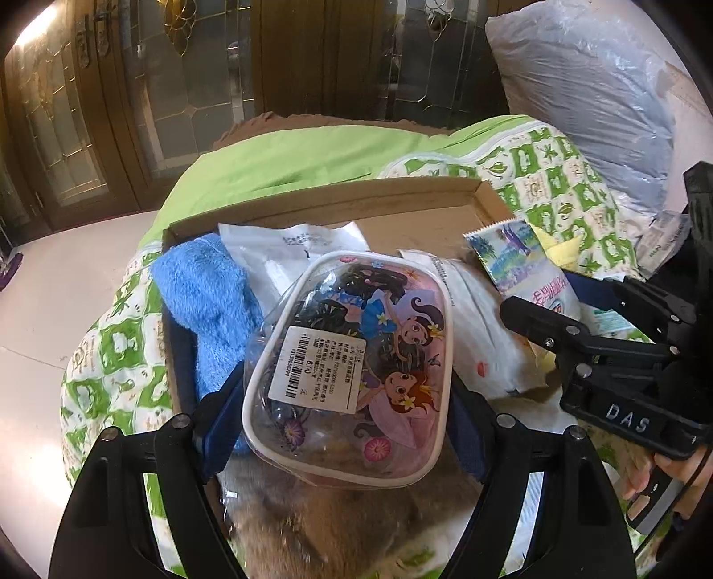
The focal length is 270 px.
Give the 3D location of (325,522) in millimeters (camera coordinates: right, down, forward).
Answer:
(-10, 122, 107)

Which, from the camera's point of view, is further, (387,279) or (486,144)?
(486,144)

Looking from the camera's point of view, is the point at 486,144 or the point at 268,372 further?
the point at 486,144

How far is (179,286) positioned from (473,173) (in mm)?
291

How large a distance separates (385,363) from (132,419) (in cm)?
17.5

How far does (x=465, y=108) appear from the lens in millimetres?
784

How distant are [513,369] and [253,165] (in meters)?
0.321

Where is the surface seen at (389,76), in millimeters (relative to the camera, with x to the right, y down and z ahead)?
(160, -768, 745)

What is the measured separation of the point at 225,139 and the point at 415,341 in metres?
0.562

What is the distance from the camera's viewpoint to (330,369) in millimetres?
90

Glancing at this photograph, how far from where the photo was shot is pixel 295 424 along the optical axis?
7.9 centimetres

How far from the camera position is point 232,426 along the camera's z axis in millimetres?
81

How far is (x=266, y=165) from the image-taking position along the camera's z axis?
0.933 ft

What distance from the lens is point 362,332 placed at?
0.327 ft

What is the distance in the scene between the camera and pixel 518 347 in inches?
5.42

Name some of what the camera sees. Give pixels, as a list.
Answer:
- clear plastic cartoon-printed pouch [352,361]

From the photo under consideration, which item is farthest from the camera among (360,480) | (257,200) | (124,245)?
(124,245)

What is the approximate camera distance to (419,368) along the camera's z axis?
94 mm
